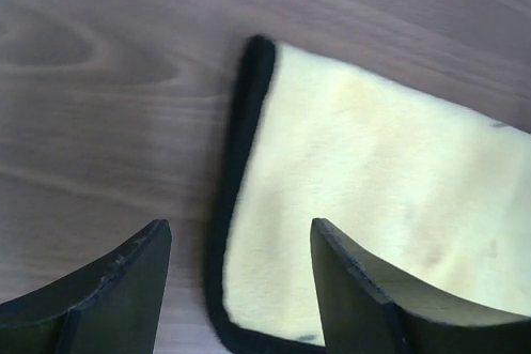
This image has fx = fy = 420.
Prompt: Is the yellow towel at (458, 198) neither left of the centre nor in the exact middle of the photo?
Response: yes

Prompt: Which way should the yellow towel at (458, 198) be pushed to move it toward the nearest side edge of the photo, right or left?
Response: right

